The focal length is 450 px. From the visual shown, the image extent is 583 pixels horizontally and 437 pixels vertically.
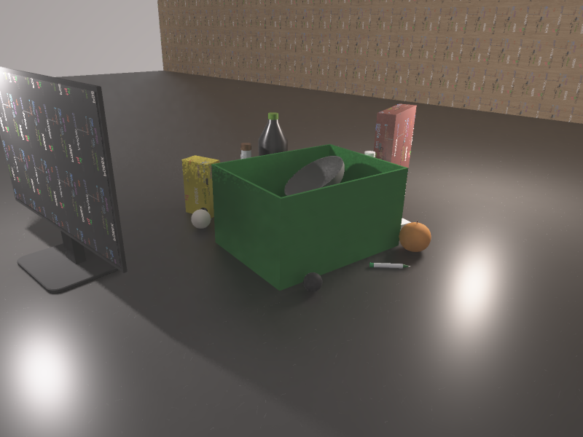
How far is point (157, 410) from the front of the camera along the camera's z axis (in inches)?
26.94

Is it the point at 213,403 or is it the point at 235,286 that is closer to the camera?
the point at 213,403

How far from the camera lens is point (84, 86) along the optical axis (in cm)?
76.7

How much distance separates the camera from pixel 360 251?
113.2 cm

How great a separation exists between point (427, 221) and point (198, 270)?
724 millimetres

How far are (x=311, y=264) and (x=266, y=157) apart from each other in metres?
0.35

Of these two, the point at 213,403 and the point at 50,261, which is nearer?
the point at 213,403

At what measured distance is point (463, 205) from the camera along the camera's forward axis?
4.971ft

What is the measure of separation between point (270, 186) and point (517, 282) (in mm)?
674

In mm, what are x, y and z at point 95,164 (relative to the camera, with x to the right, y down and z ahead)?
(-361, -100, 824)

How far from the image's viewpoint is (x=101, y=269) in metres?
1.05

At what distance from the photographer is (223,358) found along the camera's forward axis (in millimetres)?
794

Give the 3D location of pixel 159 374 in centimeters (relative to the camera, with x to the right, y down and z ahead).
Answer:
(-22.2, 26.3, 75.4)

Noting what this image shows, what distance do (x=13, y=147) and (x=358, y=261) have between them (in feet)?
2.96

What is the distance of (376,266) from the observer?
3.627ft

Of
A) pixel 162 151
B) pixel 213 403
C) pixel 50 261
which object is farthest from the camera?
pixel 162 151

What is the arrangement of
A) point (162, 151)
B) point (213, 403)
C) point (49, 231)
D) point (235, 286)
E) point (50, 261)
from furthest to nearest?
point (162, 151)
point (49, 231)
point (50, 261)
point (235, 286)
point (213, 403)

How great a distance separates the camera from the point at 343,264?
110.9cm

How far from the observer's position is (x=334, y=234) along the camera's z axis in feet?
3.45

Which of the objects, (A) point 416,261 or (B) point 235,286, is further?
(A) point 416,261

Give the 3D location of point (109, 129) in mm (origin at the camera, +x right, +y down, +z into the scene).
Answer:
(-1015, -498, 2502)

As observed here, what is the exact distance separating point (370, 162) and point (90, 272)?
30.02 inches

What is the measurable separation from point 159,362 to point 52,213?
1.657 ft
